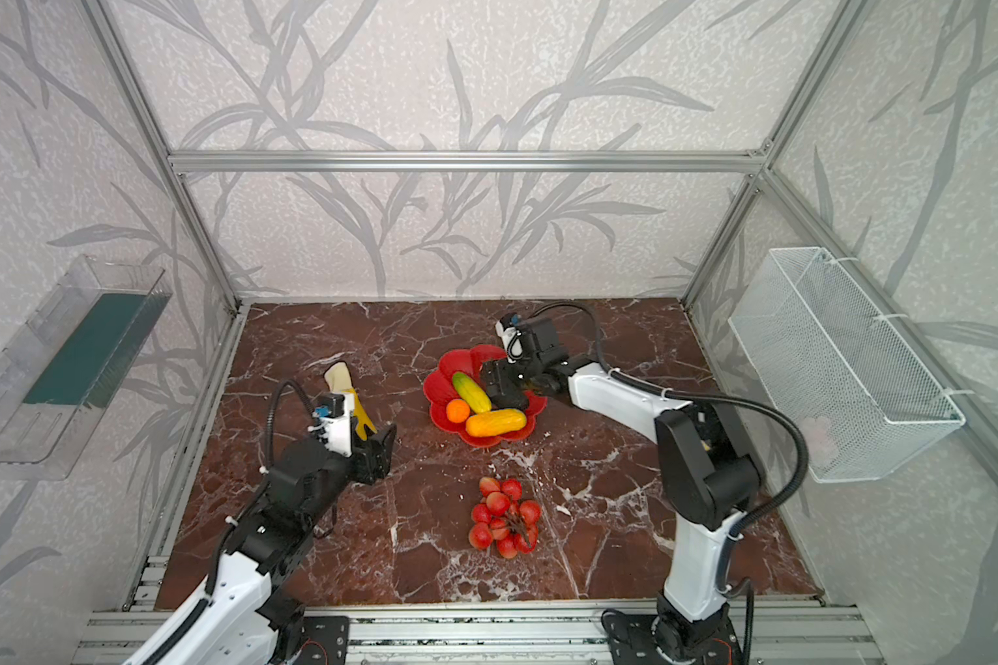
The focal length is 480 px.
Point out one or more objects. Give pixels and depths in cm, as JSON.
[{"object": "white wire mesh basket", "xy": [870, 414], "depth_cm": 61.7}]
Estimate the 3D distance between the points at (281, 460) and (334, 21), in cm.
70.8
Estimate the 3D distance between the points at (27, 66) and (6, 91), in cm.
6.1
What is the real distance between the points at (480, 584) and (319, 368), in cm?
56.5
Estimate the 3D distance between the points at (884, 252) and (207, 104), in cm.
116.8
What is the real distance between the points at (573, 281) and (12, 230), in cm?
110.2
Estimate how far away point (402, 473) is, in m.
0.943
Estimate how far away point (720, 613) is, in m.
0.654
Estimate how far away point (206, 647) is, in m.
0.495
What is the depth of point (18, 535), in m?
0.652
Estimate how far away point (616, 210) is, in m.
1.084
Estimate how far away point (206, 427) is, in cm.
102.2
